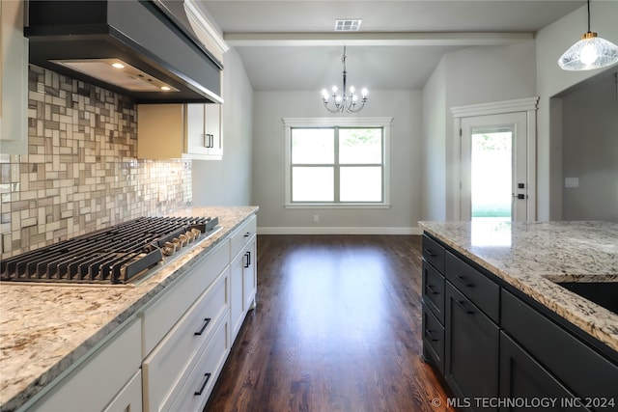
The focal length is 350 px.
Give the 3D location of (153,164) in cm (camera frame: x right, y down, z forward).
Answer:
(-108, -29, 240)

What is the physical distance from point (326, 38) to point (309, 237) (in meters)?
3.45

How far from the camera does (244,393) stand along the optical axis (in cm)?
191

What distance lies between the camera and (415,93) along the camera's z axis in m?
6.64

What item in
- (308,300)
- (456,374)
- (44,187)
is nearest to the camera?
(44,187)

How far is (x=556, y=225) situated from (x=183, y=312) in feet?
7.40

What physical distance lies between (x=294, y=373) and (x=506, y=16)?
448 cm

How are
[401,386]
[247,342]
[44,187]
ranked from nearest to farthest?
[44,187]
[401,386]
[247,342]

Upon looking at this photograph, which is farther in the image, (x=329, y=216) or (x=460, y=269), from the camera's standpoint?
(x=329, y=216)

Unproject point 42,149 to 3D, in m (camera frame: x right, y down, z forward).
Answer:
(-1.07, -0.23, 1.39)

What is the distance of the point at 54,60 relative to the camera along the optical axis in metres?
1.29

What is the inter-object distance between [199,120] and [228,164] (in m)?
2.42

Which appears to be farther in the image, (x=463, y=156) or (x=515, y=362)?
(x=463, y=156)

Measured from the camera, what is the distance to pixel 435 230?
6.63 feet

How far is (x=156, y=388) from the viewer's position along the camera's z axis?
1.10 m

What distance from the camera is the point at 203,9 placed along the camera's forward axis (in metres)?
3.79

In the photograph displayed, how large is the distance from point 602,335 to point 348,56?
5.53 m

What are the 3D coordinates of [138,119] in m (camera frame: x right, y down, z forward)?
(-1.08, -0.55, 2.19)

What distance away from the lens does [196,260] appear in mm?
1433

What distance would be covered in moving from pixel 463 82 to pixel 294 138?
3.16m

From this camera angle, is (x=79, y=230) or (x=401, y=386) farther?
(x=401, y=386)

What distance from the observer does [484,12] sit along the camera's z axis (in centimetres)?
395

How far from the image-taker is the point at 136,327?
3.19 feet
